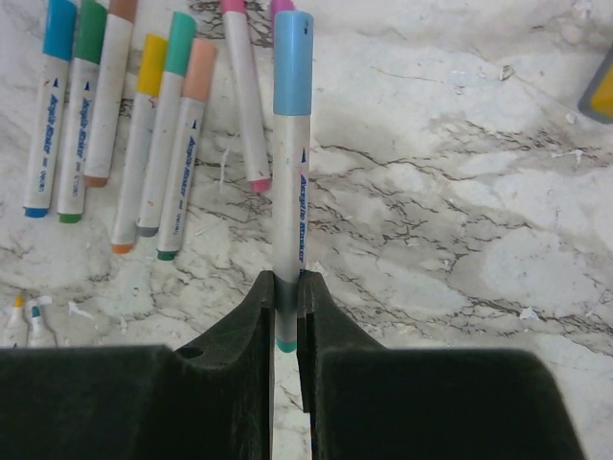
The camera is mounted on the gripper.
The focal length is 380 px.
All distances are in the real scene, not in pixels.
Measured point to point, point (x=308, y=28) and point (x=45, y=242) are 0.213 metres apart.
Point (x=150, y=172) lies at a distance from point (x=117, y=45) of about 0.070 metres.
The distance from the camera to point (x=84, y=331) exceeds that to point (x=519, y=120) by 0.045 metres.
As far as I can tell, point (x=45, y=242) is 0.233 metres from the camera.
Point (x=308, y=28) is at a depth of 0.115 metres.
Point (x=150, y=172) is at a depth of 0.207 metres.
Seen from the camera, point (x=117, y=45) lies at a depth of 0.200 metres.
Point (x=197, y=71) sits 0.197 metres from the camera.
